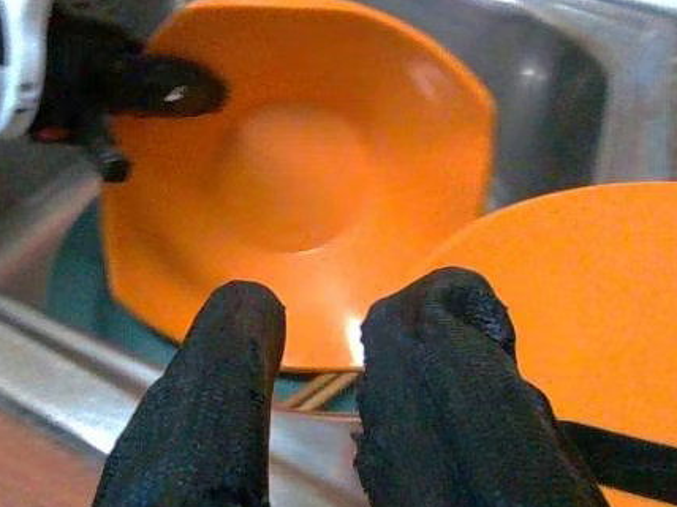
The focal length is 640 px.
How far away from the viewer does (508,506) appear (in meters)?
0.058

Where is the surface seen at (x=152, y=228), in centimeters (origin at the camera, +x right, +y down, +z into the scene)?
(-10.3, -1.4, 34.2)

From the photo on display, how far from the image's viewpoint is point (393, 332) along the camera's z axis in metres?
0.088

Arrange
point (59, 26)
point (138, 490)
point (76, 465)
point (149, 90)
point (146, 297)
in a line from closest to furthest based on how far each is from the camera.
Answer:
point (138, 490), point (76, 465), point (59, 26), point (149, 90), point (146, 297)

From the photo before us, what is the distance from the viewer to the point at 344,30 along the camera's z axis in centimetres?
30.5

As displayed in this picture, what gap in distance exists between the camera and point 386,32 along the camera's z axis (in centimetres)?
30.3

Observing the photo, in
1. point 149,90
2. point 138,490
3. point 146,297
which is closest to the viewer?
point 138,490

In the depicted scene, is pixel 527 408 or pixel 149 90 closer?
pixel 527 408

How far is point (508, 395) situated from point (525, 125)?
15.40 inches

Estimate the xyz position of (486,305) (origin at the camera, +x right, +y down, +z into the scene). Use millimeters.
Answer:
(21, 7, 94)

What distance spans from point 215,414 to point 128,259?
0.286 metres

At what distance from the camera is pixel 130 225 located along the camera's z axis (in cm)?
33.3

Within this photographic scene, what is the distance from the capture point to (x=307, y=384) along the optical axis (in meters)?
0.344

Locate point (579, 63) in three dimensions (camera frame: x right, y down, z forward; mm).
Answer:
(144, -115, 398)

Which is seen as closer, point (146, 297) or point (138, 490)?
point (138, 490)

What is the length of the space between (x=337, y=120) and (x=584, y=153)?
5.05 inches

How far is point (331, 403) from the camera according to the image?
34.0 centimetres

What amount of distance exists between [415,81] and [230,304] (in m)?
0.255

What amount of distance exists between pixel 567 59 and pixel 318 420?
0.316 metres

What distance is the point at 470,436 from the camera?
0.065 m

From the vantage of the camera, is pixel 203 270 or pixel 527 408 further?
pixel 203 270

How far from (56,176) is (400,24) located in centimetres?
28.2

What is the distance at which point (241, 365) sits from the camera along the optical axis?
0.073 metres
